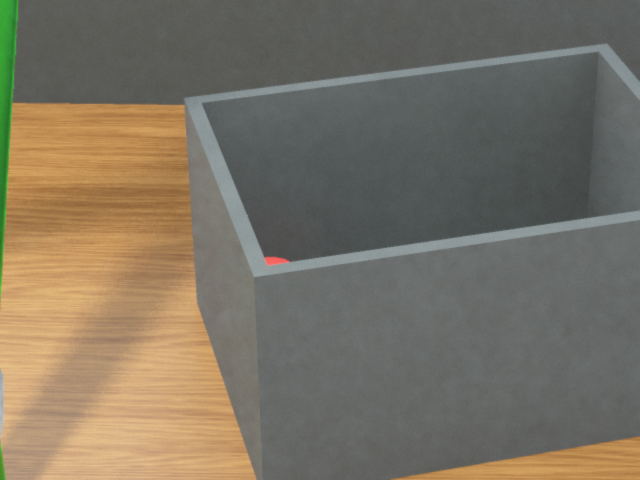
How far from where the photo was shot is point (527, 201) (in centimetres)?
178.8

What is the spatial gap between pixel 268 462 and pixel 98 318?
0.318 metres

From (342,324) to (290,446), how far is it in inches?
4.74

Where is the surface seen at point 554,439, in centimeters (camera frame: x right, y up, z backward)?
(19.8, -16.8, -156.8)

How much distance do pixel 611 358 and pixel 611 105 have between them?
280mm

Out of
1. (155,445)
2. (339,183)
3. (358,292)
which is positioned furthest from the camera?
(339,183)

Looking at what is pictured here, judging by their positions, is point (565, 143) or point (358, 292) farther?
point (565, 143)

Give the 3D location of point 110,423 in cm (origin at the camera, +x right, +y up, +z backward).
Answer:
(-18.2, -16.0, -161.9)

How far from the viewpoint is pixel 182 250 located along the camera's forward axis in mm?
1853

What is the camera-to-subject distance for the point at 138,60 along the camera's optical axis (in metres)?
2.251

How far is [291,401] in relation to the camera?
4.854ft

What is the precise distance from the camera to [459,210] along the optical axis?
1775mm

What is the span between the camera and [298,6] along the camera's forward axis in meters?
2.201

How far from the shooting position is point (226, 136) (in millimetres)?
1672

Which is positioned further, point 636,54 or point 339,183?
point 636,54

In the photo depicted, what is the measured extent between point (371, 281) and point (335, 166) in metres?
0.297

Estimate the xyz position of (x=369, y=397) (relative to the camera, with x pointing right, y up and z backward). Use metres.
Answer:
(0.040, -0.127, -1.497)

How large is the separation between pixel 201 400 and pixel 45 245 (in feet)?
1.020

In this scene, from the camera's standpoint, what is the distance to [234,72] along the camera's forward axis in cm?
225.2

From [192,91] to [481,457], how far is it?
850 mm

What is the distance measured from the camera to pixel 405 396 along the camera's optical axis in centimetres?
150.5

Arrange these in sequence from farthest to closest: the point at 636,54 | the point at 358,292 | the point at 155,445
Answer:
the point at 636,54, the point at 155,445, the point at 358,292

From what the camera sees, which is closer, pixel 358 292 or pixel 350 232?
pixel 358 292
